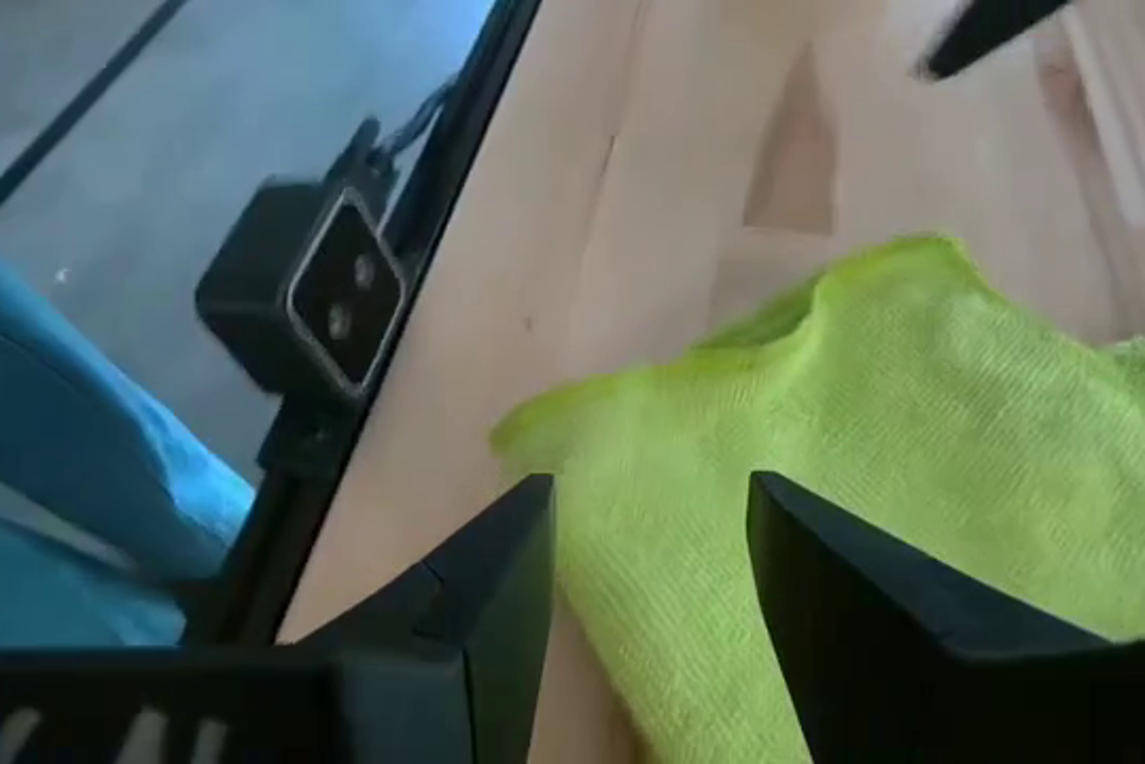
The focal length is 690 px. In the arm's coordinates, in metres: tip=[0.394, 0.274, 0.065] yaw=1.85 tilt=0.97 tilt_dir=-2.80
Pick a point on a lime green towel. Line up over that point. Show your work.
Lime green towel: at (1044, 455)
Where the gripper would land: (657, 591)
Offset right in the picture ≈ 0.098 m
Offset up in the picture ≈ 0.036 m
Picture right, in the arm's axes = (cos(yaw), sin(yaw)) = (cos(1.85), sin(1.85)) = (-0.276, 0.961)
Picture up, in the arm's axes = (-sin(yaw), cos(yaw)) = (-0.961, -0.276)
Move = offset right · picture right + offset up · picture up = 0.098 · (-0.276, 0.961) + 0.036 · (-0.961, -0.276) = (-0.062, 0.084) m
Target = tip + move = (0.394, 0.274) + (-0.062, 0.084) = (0.332, 0.358) m
Length of the move = √((-0.062)² + 0.084²) = 0.104 m
Lined up to begin with (within 0.02 m)? 0.104 ≥ 0.02, so no
